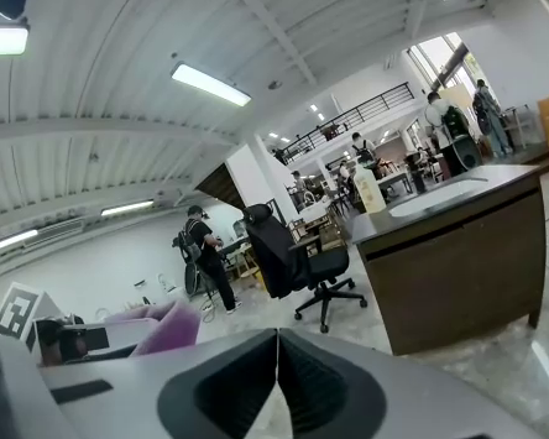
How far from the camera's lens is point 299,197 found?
4.72m

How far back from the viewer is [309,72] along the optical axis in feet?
8.30

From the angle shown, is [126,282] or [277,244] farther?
[126,282]

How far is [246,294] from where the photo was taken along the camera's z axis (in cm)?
308.5

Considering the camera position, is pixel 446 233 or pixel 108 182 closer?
pixel 446 233

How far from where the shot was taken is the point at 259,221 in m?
1.62

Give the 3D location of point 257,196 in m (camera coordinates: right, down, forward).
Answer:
(-0.404, -0.573, 4.529)

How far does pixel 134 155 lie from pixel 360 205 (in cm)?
362.6

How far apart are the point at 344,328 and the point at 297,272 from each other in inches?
23.66

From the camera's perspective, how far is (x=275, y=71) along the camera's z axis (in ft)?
8.08

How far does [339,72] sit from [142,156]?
3667 millimetres

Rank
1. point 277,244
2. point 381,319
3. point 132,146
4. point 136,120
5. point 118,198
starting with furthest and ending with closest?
point 118,198 > point 132,146 > point 136,120 > point 277,244 > point 381,319

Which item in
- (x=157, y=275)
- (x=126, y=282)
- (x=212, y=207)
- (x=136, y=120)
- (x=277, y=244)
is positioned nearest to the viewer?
(x=277, y=244)

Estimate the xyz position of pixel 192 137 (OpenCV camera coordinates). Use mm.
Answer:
(-1350, -1369, 2869)

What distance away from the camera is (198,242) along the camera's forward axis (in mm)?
2526

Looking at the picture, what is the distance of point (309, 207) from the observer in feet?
9.48

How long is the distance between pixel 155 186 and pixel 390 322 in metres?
4.65

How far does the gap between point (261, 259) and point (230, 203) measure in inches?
181.04

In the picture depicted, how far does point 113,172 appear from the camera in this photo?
104.47 inches

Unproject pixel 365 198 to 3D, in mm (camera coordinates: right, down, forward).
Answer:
(497, -122, 969)

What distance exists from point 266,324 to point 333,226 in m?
1.82

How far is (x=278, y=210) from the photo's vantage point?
428.9 cm

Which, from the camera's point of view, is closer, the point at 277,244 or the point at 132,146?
the point at 277,244
